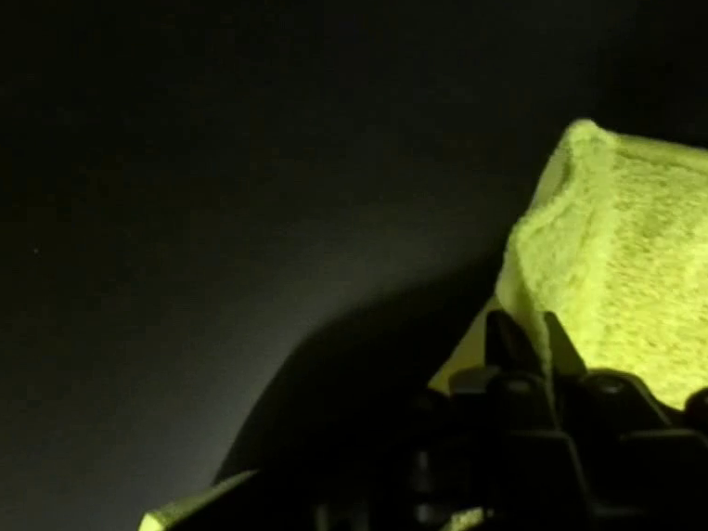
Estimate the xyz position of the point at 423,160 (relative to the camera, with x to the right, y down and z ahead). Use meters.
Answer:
(0.023, -0.035, 0.222)

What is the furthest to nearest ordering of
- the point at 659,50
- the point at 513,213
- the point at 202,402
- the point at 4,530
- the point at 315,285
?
the point at 4,530
the point at 202,402
the point at 315,285
the point at 513,213
the point at 659,50

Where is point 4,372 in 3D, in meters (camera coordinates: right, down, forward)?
(-0.153, 0.047, 0.311)

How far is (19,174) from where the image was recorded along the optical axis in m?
0.29

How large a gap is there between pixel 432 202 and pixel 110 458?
18.5 cm

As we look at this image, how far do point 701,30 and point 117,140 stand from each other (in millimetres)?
205

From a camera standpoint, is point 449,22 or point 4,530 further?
point 4,530

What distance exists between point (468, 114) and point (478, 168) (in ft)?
0.06

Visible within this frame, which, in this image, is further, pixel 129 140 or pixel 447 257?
pixel 129 140

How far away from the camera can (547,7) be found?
196 mm

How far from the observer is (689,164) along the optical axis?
181mm

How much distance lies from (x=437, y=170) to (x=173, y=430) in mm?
161

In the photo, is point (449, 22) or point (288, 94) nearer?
point (449, 22)

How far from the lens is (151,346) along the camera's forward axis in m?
0.29

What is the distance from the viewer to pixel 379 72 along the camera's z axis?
0.722 ft

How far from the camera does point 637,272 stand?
0.19 m

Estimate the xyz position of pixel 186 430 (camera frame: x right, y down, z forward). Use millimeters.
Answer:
(-69, 69, 291)

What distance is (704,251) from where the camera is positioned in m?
0.18

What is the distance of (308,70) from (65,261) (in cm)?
13.5

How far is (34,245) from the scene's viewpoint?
0.29 meters

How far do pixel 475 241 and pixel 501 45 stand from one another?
0.06 meters

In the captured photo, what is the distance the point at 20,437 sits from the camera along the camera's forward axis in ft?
1.03

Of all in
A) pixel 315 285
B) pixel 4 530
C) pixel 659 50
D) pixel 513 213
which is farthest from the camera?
pixel 4 530
